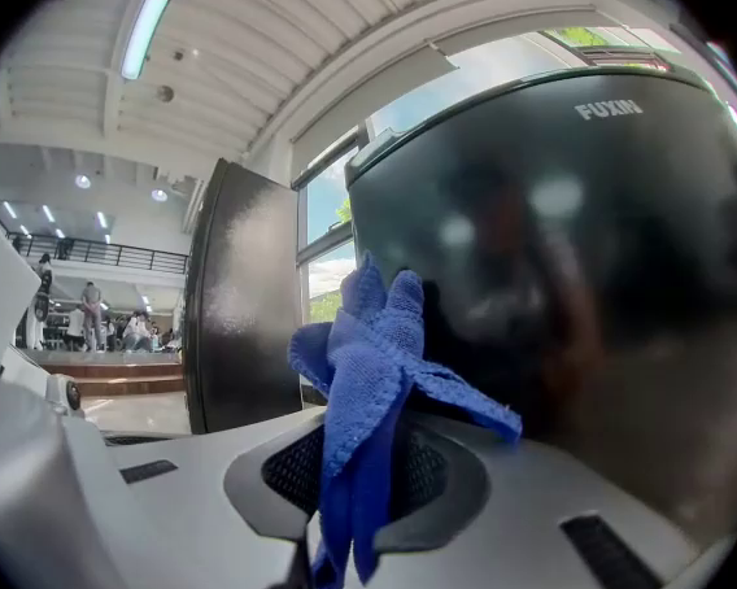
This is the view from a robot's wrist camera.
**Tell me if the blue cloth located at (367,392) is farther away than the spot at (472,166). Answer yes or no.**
no

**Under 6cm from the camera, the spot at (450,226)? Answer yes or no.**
no

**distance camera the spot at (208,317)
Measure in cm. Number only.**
50.9

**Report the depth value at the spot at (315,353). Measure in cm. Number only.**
9.9

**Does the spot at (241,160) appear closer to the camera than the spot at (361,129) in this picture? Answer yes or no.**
no

